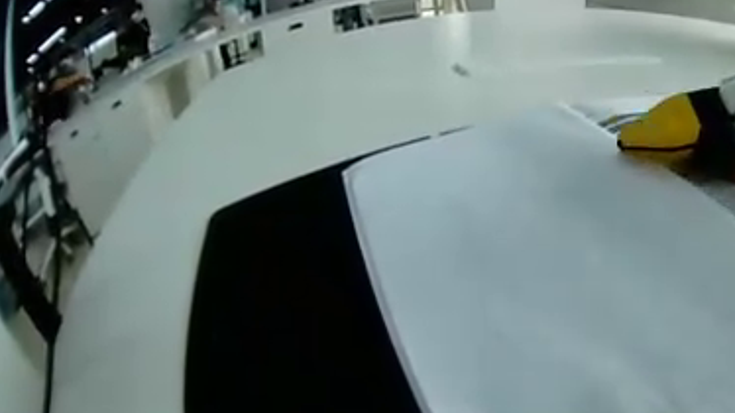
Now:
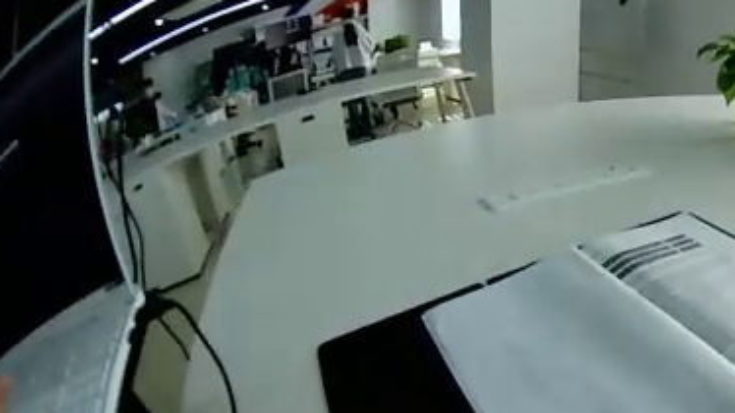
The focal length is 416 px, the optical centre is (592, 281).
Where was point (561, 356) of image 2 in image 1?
[522, 219]
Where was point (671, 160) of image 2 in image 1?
[685, 56]
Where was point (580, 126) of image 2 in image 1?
[585, 21]
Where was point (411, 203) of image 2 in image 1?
[374, 71]
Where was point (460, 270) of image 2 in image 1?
[409, 124]
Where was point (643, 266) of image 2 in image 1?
hidden
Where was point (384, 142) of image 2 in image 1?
[369, 30]
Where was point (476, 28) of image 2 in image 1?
out of view
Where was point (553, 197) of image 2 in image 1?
[542, 67]
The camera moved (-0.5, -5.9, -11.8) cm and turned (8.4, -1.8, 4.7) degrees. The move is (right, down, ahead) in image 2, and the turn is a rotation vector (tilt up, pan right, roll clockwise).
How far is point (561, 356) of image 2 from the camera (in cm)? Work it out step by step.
Match in image 1: (522, 219)
Lens distortion: small
Without the rotation = (522, 219) rotated by (-8.4, 1.8, -4.7) degrees = (534, 286)
Shift in y = 286 − 356 = -70 px
Pixels from centre = 286 − 281 = 5 px
Depth = (focal length × move down − pixels from centre × move ahead) ÷ shift = (416 × (-5.9) − 5 × (-11.8)) ÷ (-70) = (-2454.4 − (-59)) ÷ (-70) = -2395.4 ÷ (-70) = 34.2 cm
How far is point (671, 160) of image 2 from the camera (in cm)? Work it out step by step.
Match in image 1: (685, 56)
Lens distortion: too large to triangulate
Estimated depth ≈ 76.7 cm
